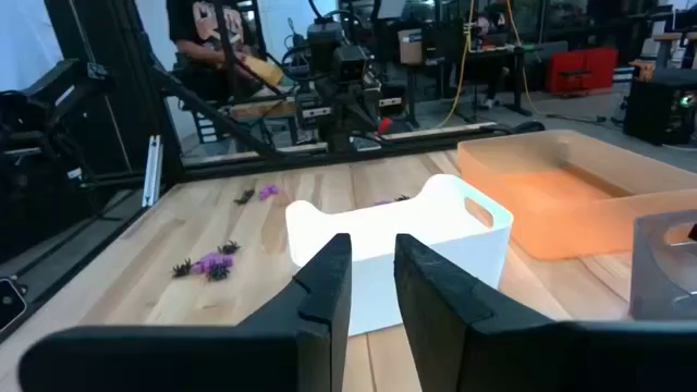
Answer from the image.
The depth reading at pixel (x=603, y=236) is 359 millimetres.
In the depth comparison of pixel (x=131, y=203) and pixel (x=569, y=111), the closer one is pixel (x=131, y=203).
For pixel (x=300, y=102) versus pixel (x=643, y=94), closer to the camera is pixel (x=300, y=102).
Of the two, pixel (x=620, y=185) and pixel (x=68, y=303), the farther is pixel (x=620, y=185).
